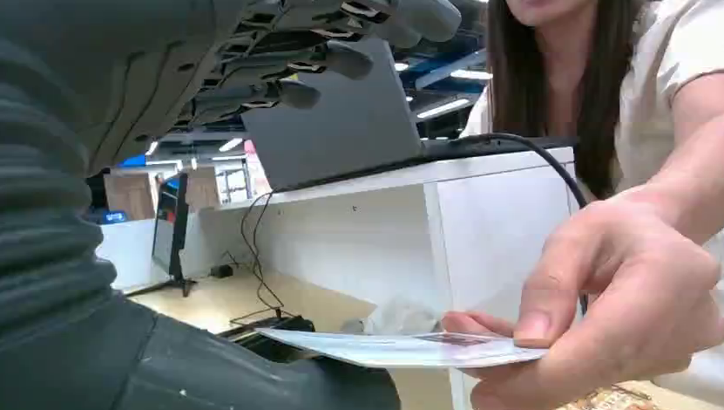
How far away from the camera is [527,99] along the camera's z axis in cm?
58.8

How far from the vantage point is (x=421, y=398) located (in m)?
0.398

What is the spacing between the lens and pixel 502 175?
1.097 ft

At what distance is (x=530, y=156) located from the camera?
350mm

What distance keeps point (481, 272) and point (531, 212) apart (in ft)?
0.281

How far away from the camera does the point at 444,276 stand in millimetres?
301

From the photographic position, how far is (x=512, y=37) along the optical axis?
56.0cm

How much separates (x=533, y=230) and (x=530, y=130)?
0.996 ft

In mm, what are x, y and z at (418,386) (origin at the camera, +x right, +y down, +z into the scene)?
(65, 207, 423)

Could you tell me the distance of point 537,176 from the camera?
1.169ft

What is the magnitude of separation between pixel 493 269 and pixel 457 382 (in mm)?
99

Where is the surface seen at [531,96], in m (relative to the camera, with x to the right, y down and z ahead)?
(0.267, -0.171, 0.588)

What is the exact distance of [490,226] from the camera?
1.062 ft

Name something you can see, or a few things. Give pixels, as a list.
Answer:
- card (401, 348)
